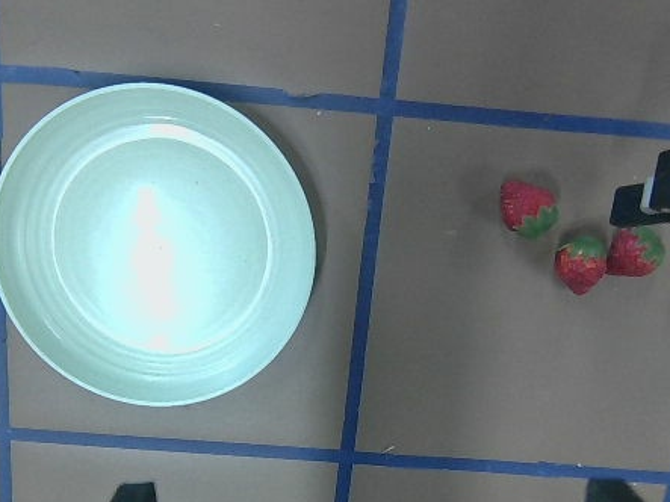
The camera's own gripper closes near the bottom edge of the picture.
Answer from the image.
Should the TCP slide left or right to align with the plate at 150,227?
left
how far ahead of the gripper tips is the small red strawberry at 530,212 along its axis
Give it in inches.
approx. 11.4 inches
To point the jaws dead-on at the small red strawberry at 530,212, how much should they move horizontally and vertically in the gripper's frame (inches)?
right 4.3 inches, up 1.9 inches
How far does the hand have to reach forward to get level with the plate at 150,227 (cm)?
approx. 29.6 centimetres
